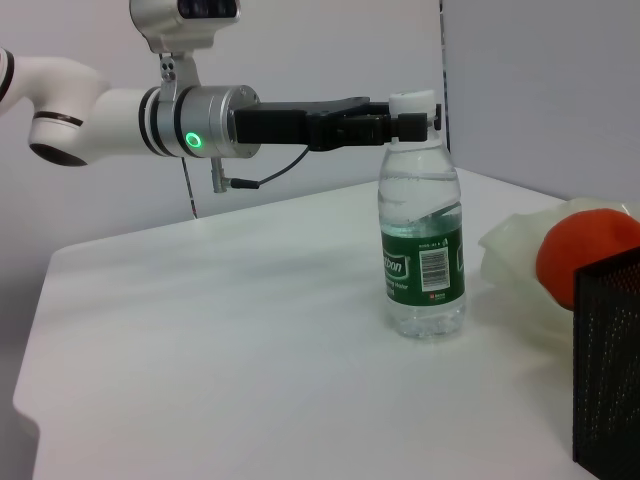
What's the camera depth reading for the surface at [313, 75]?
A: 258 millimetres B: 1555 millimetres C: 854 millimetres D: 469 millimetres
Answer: C
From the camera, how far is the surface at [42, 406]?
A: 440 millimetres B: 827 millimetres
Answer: A
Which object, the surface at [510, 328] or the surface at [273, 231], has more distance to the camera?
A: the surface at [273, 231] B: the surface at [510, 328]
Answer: A
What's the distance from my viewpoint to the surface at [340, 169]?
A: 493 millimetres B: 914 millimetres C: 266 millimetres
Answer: B
